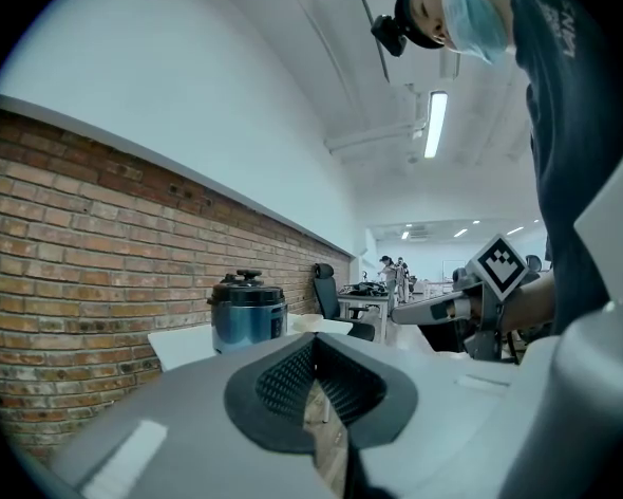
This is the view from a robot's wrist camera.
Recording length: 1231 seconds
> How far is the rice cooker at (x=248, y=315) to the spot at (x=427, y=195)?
~3.83 m
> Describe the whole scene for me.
This is a bright indoor workspace with a wall on the left that is brick below and white above, and an electric cooker standing near it. A masked person in a dark top stands on the right beside a device carrying a black and white square marker, and a gripper fills the foreground. Desks, an office chair and ceiling lights can be seen further back.
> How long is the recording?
1231 seconds
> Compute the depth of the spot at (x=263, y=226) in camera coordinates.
I'd estimate 1.11 m.
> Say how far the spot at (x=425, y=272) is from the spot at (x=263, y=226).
Around 5.90 m, point to point.
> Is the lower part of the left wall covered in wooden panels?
No, it's brick.
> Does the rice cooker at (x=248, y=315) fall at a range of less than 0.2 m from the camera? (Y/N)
N
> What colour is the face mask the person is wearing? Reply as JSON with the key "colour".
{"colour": "light blue"}
